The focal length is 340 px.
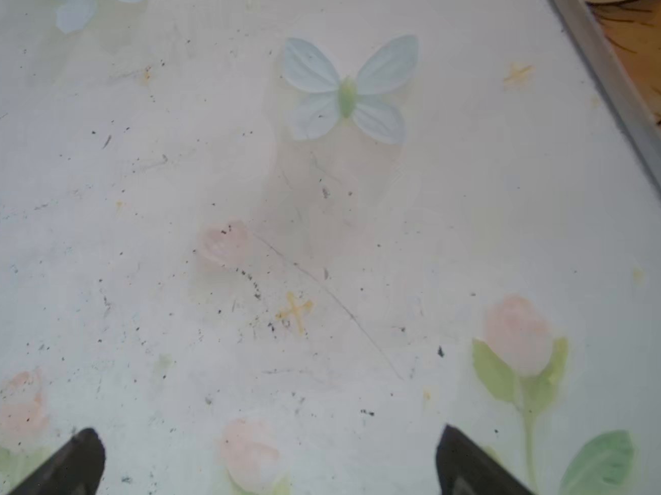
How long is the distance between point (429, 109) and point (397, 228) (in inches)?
3.34

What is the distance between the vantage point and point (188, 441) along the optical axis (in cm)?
20.0

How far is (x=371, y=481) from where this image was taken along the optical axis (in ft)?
0.680

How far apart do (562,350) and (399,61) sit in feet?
0.673

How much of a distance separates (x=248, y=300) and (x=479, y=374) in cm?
14.7

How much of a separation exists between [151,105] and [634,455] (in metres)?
0.368

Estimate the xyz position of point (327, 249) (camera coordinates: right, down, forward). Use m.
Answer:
(-0.004, 0.002, 0.229)

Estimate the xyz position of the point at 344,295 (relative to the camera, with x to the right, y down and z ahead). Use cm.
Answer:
(0.7, 2.9, 22.4)

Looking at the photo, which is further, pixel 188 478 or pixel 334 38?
pixel 334 38

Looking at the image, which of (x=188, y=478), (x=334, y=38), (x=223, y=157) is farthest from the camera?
(x=334, y=38)

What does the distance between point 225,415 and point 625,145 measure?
30.6cm

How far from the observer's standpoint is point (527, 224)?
0.802ft

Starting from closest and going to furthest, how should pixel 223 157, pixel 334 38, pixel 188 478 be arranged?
pixel 188 478 < pixel 223 157 < pixel 334 38

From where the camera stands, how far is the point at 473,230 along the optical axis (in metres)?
0.240

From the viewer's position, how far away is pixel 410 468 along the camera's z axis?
21.1 cm

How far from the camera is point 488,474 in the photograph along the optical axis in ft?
0.260

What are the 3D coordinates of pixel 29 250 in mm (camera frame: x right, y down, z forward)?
(-217, 2, 210)

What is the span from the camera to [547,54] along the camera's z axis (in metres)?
0.270

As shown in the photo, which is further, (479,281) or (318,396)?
(479,281)

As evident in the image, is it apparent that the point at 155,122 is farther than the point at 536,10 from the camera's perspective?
No

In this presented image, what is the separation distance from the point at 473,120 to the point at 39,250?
318mm

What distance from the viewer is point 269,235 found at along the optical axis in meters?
0.227

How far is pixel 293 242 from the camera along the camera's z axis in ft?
0.747
